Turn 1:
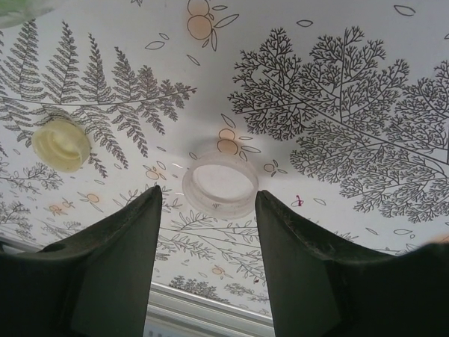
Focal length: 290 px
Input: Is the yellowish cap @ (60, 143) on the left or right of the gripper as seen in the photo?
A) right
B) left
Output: B)
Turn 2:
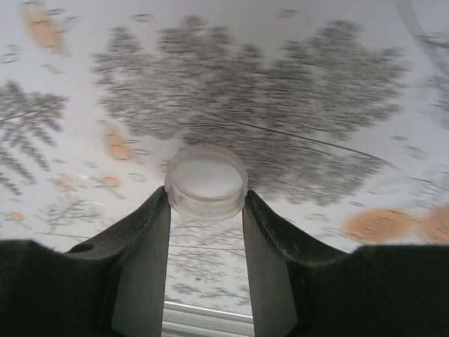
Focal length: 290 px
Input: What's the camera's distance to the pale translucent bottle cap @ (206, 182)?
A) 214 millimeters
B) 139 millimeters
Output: B)
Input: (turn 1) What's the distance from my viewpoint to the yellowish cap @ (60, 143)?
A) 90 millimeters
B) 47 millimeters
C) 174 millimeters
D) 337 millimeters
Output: C)
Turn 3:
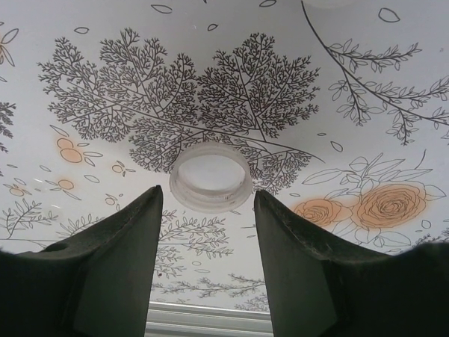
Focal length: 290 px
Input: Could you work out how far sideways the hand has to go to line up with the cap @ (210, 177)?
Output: 1 millimeter right
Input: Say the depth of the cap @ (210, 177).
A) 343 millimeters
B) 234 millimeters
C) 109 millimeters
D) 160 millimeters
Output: D)
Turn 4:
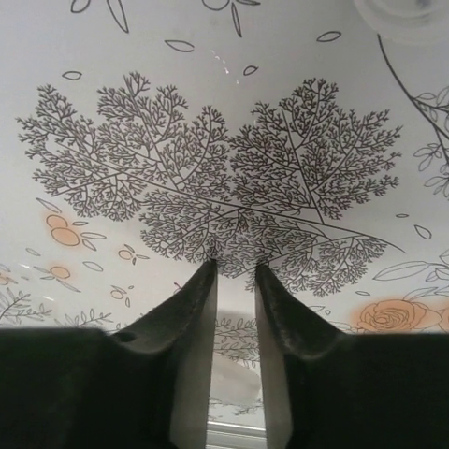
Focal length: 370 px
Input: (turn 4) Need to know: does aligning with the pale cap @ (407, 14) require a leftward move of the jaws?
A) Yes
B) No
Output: B)
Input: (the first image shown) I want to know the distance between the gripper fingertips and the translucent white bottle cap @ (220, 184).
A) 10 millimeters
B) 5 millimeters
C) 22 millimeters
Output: C)
